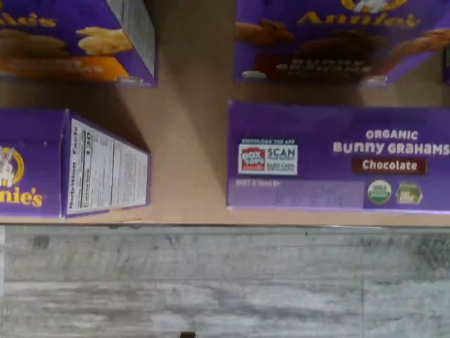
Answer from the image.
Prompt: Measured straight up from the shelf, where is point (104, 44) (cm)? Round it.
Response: 10 cm

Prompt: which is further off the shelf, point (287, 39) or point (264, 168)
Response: Point (264, 168)

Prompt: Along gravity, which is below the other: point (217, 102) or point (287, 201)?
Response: Point (217, 102)

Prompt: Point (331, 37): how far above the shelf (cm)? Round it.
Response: 11 cm

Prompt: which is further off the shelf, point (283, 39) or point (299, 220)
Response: Point (283, 39)

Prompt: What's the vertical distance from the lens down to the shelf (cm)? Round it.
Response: 38 cm

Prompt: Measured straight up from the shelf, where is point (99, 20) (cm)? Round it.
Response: 14 cm

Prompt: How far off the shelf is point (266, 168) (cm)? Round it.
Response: 20 cm

